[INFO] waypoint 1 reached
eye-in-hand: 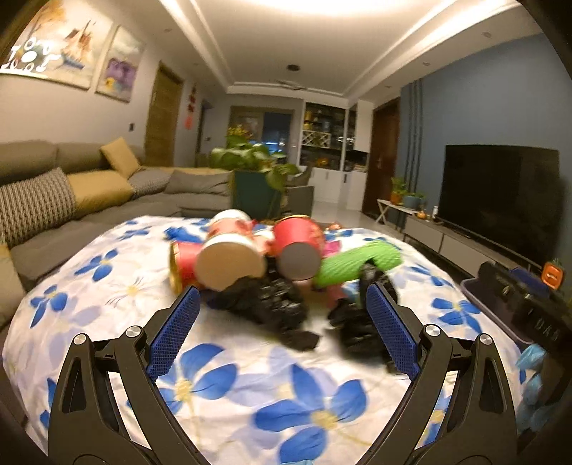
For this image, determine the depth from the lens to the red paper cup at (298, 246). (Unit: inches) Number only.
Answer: 9.5
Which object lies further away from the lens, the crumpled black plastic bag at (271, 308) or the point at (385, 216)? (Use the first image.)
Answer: point at (385, 216)
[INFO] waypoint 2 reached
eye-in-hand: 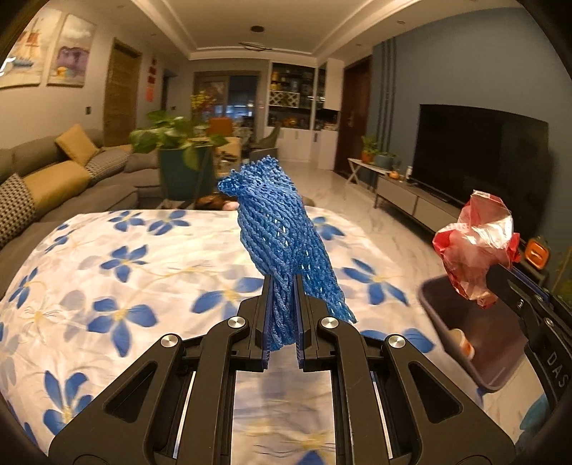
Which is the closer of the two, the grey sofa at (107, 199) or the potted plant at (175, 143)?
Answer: potted plant
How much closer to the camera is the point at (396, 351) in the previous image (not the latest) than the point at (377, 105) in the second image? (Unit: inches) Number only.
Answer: 99.8
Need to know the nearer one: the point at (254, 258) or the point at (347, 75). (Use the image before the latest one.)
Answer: point at (254, 258)
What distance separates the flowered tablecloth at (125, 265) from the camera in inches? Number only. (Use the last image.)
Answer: 10.6
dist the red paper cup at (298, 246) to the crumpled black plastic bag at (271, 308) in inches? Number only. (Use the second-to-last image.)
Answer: 2.9
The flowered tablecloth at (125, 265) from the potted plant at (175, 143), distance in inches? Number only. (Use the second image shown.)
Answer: 13.8
